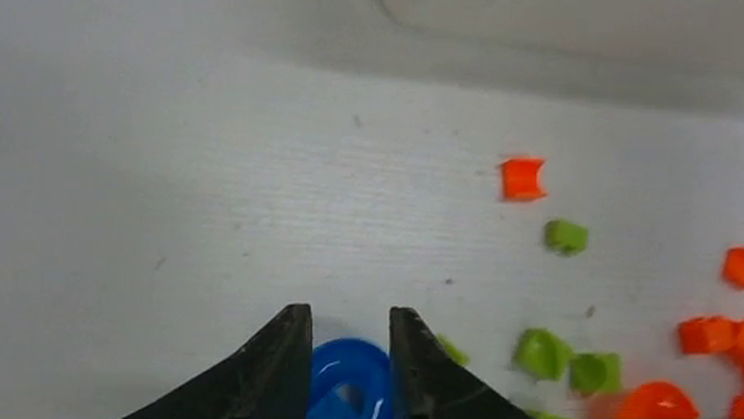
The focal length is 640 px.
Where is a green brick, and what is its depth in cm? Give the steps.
Position in the image: (540, 354)
Edge pixels: (518, 342), (566, 366)
Apparent size = sqrt((566 - 518)^2 + (366 - 342)^2) = 54 px
Real size ≈ 2.1 cm
Distance from the camera = focal length * real size / apparent size = 640 * 2.1 / 54 = 24.9 cm
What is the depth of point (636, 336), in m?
0.29
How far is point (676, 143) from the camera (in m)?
0.31
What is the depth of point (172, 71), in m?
0.23
